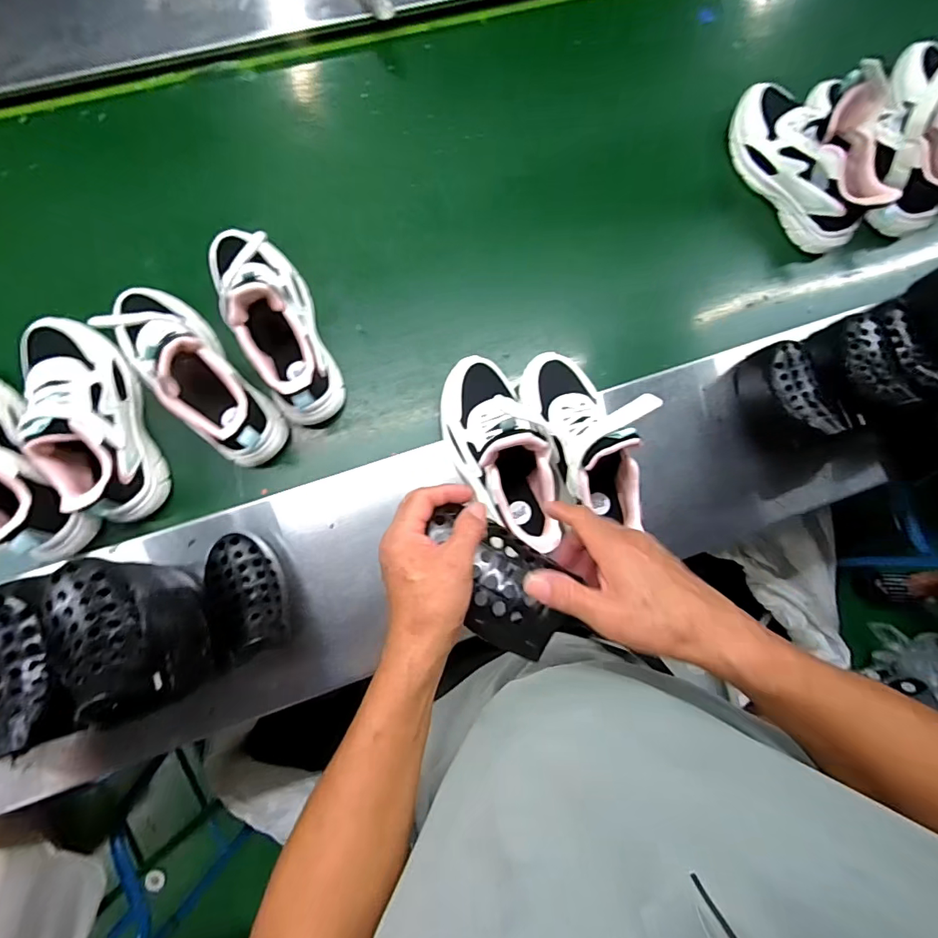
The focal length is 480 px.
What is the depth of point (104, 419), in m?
0.480
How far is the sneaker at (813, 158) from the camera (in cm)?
63.7
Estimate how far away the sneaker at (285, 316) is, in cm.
54.5
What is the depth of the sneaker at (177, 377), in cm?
53.0
